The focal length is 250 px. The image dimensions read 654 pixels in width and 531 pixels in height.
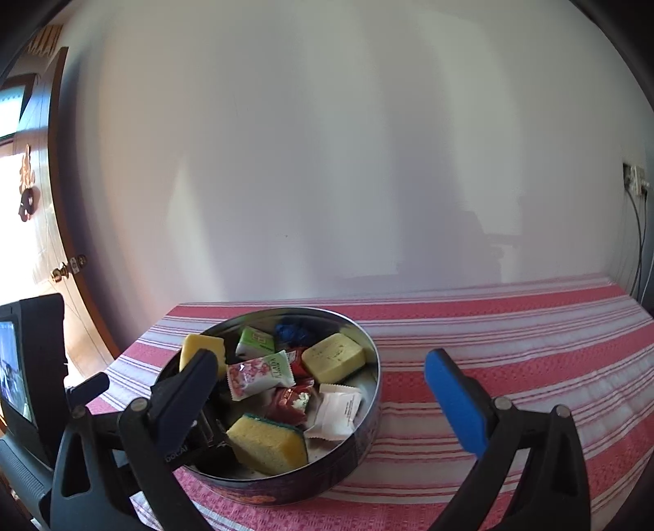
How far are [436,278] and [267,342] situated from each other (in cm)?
32.5

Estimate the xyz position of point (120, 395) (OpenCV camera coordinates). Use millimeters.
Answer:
(-363, 214, 312)

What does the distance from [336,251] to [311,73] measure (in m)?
0.338

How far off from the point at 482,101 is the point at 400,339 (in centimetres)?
42.9

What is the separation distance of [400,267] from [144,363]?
535mm

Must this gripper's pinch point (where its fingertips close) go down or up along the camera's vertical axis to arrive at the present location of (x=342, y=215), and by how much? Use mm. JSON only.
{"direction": "up", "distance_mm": 145}

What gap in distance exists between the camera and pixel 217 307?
568 mm

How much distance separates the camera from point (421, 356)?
0.306m

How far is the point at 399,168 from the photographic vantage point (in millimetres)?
378

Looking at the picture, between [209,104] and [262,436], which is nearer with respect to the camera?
[262,436]

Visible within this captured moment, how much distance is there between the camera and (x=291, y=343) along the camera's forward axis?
36.2 centimetres

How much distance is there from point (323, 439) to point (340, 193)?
0.371m

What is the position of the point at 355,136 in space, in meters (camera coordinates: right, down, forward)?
(0.060, -0.234, 0.371)

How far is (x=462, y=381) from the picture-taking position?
0.078m

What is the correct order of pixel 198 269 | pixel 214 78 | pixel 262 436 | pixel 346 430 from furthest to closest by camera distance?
pixel 198 269 > pixel 214 78 > pixel 346 430 > pixel 262 436

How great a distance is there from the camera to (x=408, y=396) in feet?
0.818

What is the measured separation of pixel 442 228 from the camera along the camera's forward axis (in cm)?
40.2

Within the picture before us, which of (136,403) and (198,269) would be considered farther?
(198,269)

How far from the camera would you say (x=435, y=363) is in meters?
0.097

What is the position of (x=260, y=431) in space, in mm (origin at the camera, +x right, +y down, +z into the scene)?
(-51, 135, 186)

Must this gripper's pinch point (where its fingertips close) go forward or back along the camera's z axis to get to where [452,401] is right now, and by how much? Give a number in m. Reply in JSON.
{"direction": "back", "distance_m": 0.051}

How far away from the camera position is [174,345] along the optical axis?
0.440 m

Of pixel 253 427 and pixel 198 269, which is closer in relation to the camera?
pixel 253 427

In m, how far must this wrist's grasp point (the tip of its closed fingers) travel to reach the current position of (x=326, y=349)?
0.197

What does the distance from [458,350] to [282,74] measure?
1.738 ft

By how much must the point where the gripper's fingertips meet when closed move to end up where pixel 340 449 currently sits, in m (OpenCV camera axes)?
(0.014, 0.090, 0.025)

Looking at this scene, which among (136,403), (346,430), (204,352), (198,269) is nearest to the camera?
(136,403)
